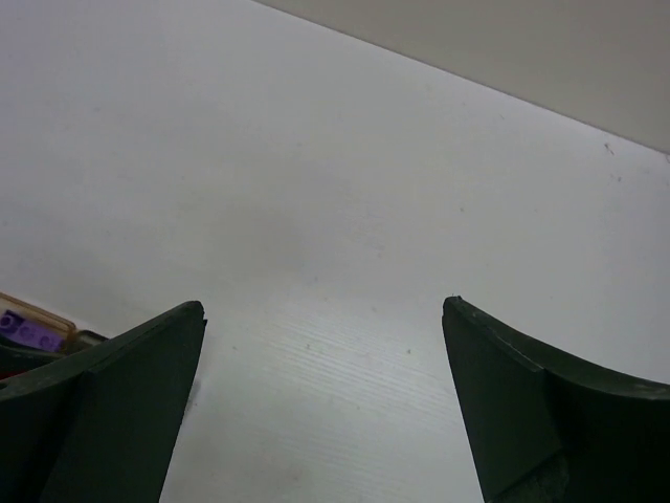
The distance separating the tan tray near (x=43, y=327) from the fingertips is 25.6 cm.
